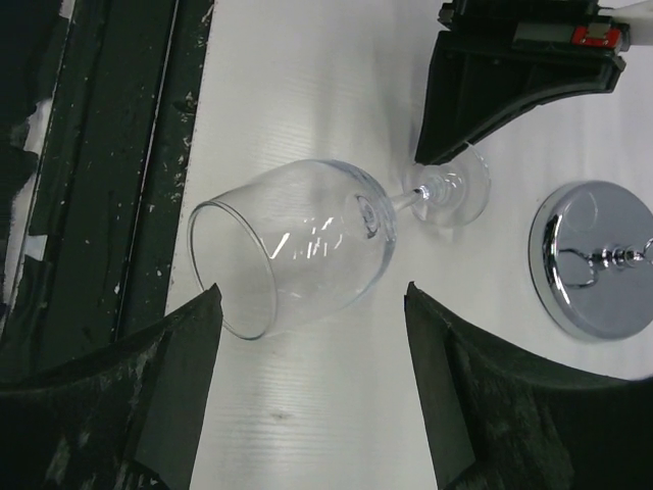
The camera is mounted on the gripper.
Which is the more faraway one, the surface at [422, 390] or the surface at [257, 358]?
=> The surface at [257, 358]
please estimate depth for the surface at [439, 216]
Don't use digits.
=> Thirty-three centimetres
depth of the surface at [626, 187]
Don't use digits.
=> Thirty-nine centimetres
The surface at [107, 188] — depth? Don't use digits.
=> Twenty-seven centimetres
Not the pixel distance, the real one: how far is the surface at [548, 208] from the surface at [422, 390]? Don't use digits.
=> Twenty-nine centimetres
